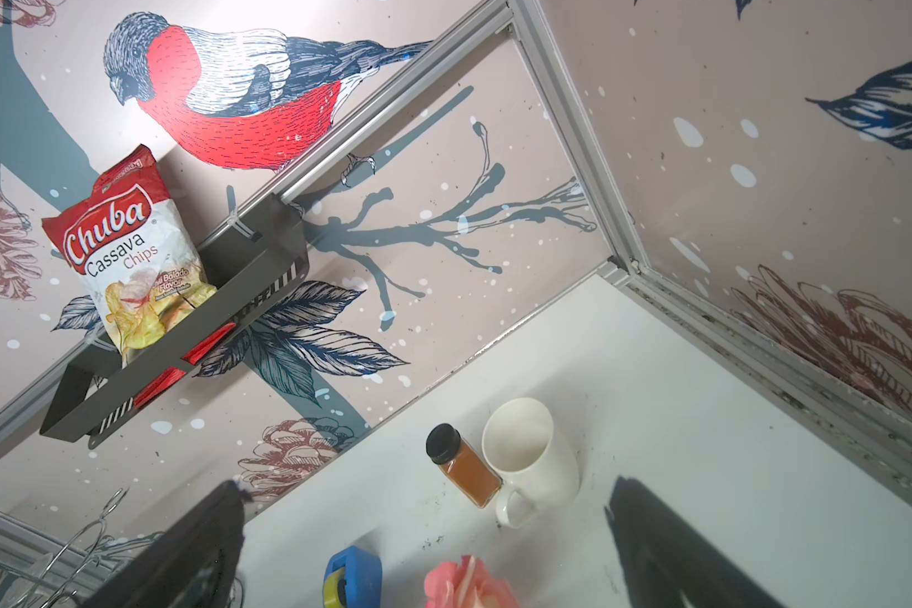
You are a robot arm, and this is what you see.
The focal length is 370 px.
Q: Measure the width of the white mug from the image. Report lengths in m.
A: The real width of the white mug is roughly 0.08 m.
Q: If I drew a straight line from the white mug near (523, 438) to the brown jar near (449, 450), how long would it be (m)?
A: The estimated distance from the brown jar near (449, 450) to the white mug near (523, 438) is 0.09 m.
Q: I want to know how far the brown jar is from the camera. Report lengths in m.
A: Relative to the camera, the brown jar sits at a depth of 0.43 m.
